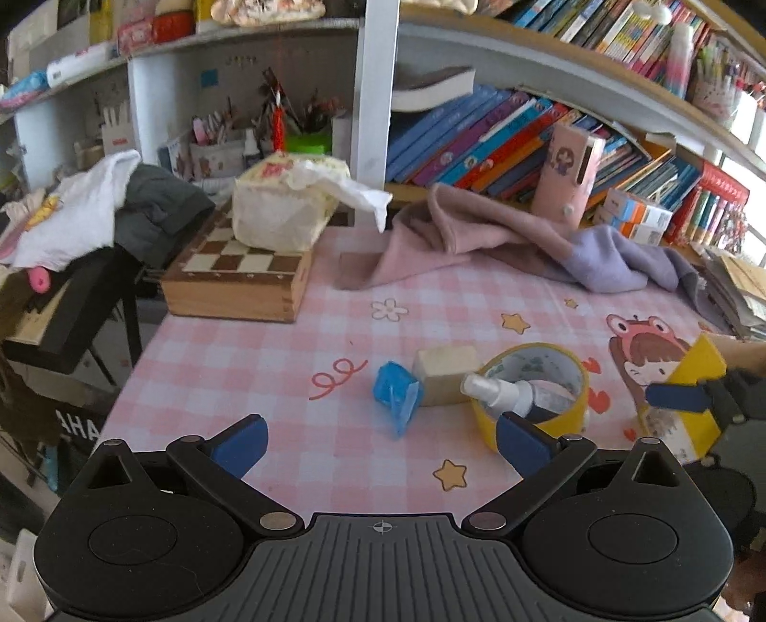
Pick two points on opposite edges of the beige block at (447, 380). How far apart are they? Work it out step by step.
Physical span ≈ 5.0 cm
Opposite edges: (444, 345), (450, 404)
Apparent span = √((450 − 444)² + (404 − 345)²) = 59 px
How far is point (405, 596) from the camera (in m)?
0.042
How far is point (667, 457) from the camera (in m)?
0.068
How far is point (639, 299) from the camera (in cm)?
45.3
